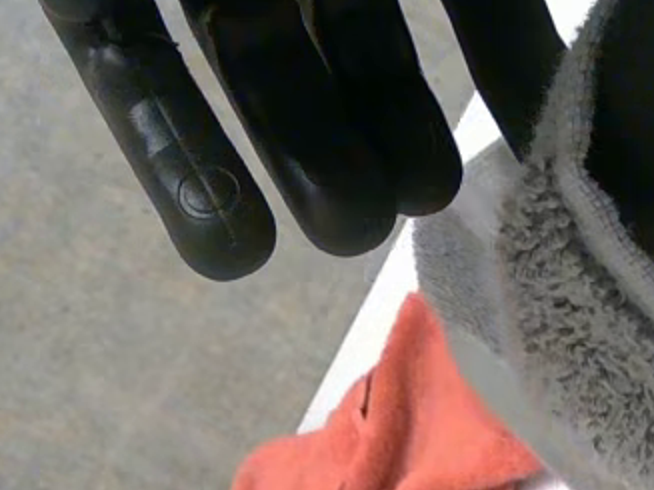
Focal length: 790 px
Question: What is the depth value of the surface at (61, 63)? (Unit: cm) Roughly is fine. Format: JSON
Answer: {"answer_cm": 65}

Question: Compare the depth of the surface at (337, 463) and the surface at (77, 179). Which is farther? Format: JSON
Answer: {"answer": "surface at (77, 179)"}

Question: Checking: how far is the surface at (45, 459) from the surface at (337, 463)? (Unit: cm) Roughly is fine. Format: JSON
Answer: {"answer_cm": 35}

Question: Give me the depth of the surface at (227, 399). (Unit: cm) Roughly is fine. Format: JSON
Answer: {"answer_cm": 70}

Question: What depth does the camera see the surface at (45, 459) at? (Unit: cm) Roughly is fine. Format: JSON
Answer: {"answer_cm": 68}

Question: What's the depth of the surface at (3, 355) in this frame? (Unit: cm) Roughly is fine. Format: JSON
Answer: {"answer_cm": 67}

